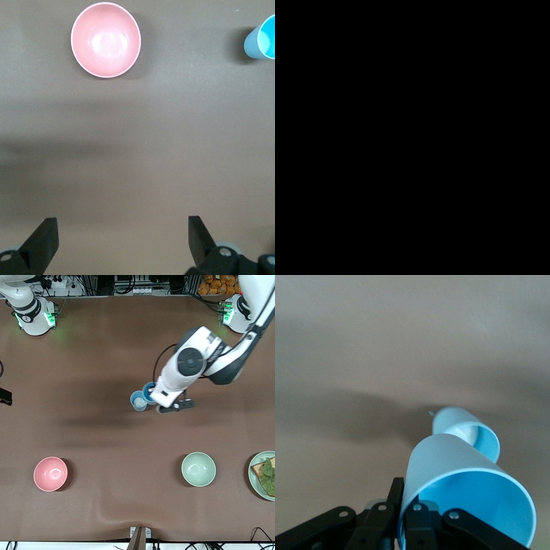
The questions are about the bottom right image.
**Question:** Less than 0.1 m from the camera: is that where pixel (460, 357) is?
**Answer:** nope

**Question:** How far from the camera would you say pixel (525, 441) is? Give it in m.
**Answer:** Maybe 0.340 m.

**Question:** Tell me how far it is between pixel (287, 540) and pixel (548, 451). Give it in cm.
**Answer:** approx 37.3 cm

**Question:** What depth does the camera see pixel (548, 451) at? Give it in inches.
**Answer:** I'd say 13.7 in.

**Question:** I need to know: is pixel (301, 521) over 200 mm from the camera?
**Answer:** yep

